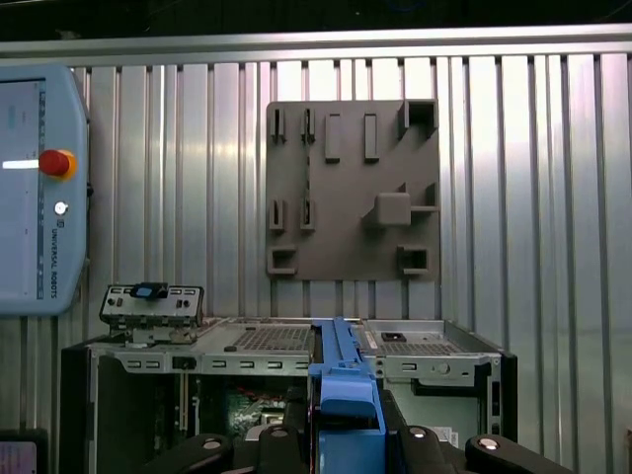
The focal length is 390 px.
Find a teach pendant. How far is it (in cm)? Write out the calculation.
Pixel: (39, 189)
Edges: (44, 65), (44, 315)
Apparent size = 315 - 65 = 250 px
True size ≈ 29.3 cm
Depth = focal length · true size / apparent size = 390 · 29.3 / 250 = 45.7 cm
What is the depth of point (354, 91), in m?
0.483
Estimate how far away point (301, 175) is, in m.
0.472
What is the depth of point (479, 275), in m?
0.471
